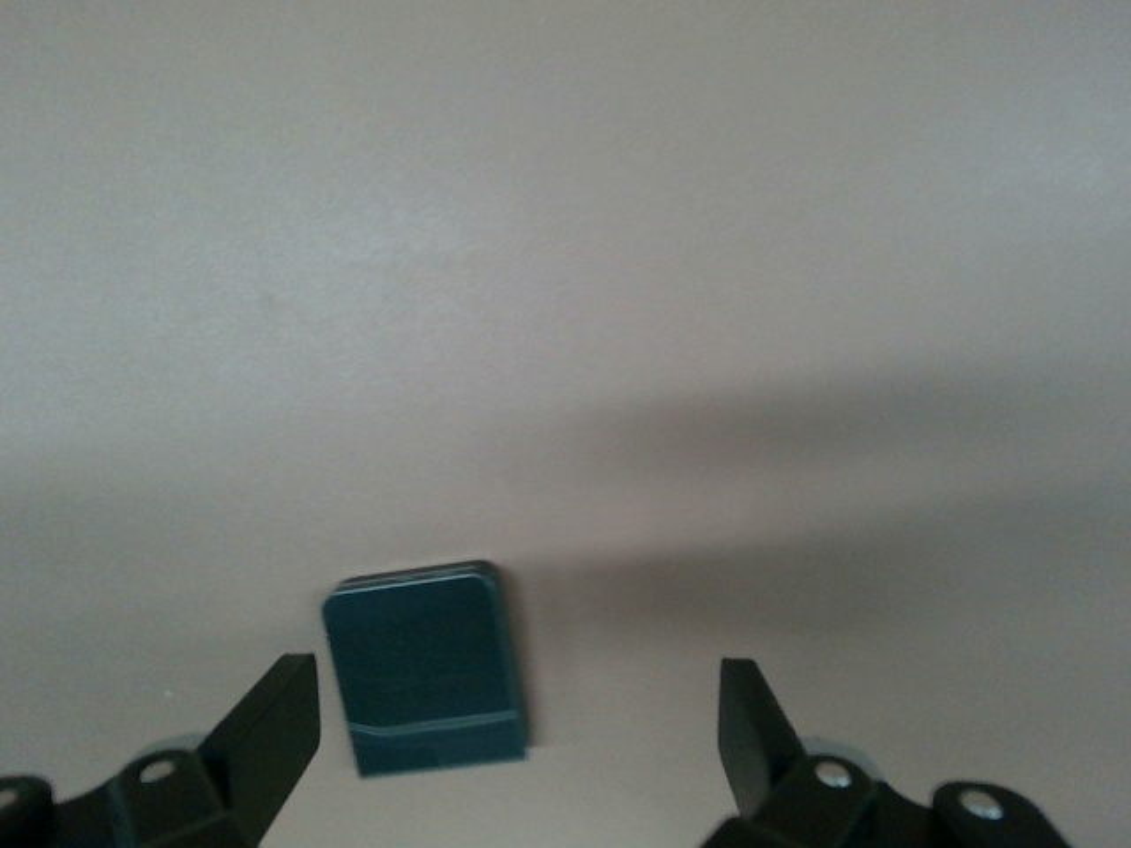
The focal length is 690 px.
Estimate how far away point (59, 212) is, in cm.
27.2
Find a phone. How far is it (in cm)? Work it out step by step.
Position in the image: (423, 670)
Edges: (411, 571), (440, 768)
Apparent size = √((440 − 411)² + (768 − 571)²) = 199 px
Physical size ≈ 8.3 cm
Distance from the camera = focal length × physical size ÷ apparent size = 690 × 8.3 ÷ 199 = 28.8 cm
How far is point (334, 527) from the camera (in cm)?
28.4
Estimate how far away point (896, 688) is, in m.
0.28
